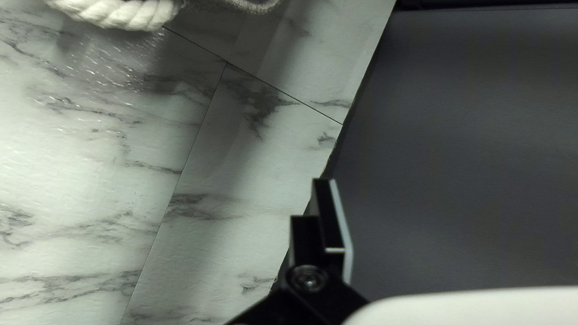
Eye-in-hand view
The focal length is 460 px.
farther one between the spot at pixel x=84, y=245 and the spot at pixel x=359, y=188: the spot at pixel x=359, y=188
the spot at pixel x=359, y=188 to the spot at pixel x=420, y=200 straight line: 7 centimeters
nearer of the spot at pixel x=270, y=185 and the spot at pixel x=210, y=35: the spot at pixel x=210, y=35
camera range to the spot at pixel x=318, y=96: 47 centimeters
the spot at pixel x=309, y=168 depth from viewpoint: 48 centimeters
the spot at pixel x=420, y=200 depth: 43 centimeters
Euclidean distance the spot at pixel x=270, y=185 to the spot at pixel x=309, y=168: 5 centimeters
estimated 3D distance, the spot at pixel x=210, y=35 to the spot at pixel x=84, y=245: 20 centimeters
